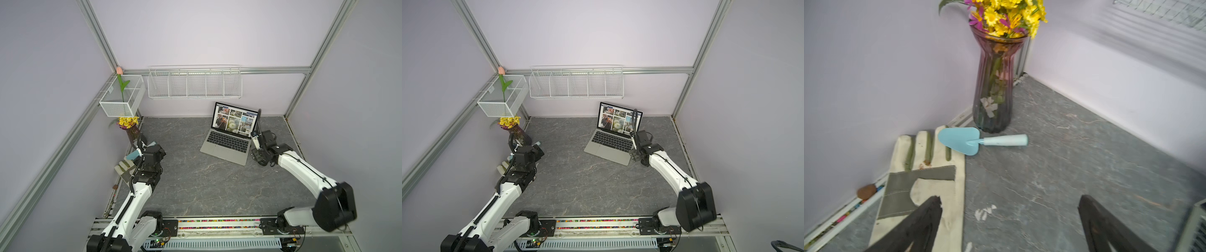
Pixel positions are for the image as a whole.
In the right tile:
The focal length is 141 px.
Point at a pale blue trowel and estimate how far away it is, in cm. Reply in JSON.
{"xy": [965, 140], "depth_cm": 32.6}
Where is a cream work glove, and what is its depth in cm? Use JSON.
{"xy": [926, 174], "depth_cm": 27.6}
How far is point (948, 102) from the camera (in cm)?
36.2
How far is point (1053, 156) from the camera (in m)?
0.348
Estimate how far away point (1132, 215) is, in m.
0.291
